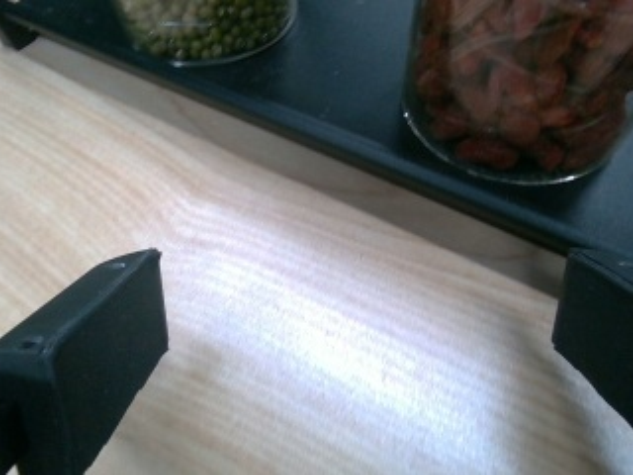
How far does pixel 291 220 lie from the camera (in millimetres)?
126

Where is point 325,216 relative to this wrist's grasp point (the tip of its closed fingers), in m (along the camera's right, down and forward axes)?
(-0.008, -0.013, 0.014)

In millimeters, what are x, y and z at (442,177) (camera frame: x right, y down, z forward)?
(32, -16, 110)

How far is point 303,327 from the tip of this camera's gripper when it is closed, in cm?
2.2

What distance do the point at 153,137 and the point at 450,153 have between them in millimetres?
98

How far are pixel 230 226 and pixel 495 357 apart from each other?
7.9 centimetres

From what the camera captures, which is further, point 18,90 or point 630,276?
point 18,90

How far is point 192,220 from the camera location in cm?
12.8

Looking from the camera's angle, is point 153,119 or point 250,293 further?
point 153,119

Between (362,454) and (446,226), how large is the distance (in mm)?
64

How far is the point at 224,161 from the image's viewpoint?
140 millimetres

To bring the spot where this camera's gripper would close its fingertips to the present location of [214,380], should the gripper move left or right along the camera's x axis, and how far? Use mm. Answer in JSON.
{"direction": "left", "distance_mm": 35}

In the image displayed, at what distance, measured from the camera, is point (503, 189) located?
11.5 cm

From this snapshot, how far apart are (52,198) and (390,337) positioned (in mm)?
112

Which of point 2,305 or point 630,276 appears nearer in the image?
point 630,276

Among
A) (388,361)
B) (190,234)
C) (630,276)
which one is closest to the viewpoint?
(630,276)

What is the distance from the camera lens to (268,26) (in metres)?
0.15

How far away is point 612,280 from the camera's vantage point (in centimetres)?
7.2

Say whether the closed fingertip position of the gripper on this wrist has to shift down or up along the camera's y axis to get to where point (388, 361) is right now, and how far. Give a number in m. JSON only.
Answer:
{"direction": "down", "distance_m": 0.023}

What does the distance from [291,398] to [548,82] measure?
3.56 inches

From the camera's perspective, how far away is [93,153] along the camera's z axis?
0.14 metres

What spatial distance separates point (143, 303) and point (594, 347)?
0.08 meters

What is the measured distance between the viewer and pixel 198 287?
0.12m

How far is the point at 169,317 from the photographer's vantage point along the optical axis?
0.11 meters

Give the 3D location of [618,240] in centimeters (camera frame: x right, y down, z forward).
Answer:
(7.6, 0.1, 10.6)

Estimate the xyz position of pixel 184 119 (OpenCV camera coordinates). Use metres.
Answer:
(-0.046, -0.041, 0.152)

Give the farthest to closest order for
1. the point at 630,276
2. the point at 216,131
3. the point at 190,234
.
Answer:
the point at 216,131
the point at 190,234
the point at 630,276
